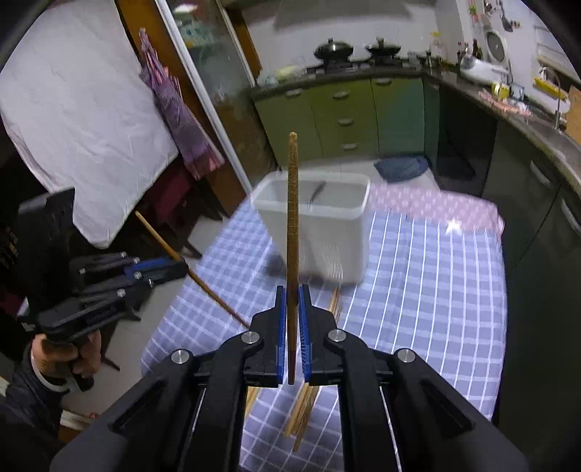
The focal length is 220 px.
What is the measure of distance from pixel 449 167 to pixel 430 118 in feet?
1.32

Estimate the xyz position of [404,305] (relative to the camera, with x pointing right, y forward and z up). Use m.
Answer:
(0.168, 0.283, -0.096)

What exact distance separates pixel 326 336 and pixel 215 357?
0.04 m

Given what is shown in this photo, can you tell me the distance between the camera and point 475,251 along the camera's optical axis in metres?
0.29

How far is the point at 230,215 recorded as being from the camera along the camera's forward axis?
171.2cm

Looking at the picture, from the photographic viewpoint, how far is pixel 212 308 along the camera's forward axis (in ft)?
1.24

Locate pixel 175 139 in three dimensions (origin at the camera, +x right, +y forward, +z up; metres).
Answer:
(-0.669, 1.110, 0.589)

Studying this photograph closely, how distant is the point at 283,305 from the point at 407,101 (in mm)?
1745

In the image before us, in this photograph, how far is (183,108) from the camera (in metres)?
0.96

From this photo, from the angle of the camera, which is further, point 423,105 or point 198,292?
point 423,105

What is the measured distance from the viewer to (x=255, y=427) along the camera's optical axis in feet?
0.73

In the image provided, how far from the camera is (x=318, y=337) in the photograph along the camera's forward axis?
82 millimetres

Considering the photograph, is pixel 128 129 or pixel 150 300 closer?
pixel 128 129

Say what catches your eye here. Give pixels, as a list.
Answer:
- lighter wooden chopstick (292,203)

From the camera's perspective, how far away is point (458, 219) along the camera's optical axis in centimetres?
33.9

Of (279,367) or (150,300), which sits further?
(150,300)

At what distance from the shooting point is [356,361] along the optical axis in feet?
0.21

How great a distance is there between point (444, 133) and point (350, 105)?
0.69m
